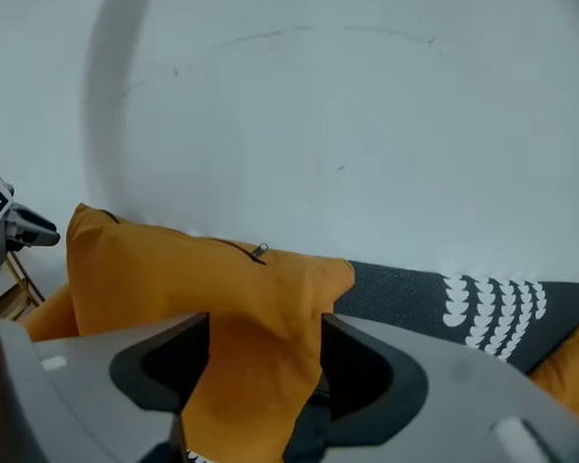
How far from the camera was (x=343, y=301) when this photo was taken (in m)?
0.241

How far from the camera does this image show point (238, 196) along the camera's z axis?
0.248 metres

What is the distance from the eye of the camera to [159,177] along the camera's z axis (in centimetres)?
25.8

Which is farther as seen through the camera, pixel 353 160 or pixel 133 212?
pixel 133 212

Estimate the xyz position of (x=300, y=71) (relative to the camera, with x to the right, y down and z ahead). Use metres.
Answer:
(0.017, -0.178, 0.159)

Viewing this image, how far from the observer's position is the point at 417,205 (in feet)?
0.675

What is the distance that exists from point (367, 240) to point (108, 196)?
573mm

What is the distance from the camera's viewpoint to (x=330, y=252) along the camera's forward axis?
261 millimetres

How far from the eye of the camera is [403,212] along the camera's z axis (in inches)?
8.40

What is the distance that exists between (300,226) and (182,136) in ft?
0.729

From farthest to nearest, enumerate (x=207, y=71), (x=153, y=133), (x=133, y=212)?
1. (x=133, y=212)
2. (x=153, y=133)
3. (x=207, y=71)

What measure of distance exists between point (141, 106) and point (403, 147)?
1.283ft

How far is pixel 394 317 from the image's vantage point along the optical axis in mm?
223

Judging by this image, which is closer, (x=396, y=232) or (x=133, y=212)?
(x=396, y=232)

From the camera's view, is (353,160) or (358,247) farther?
(358,247)

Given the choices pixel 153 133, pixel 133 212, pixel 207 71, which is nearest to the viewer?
pixel 207 71

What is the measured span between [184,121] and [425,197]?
1.126ft

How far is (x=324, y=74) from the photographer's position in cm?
15.7

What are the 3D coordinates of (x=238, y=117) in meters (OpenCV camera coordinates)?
(-0.062, -0.145, 0.194)

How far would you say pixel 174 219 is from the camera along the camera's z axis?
0.978 ft

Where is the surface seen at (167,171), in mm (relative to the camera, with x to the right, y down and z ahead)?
(-205, -103, 250)

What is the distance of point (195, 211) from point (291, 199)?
0.552ft
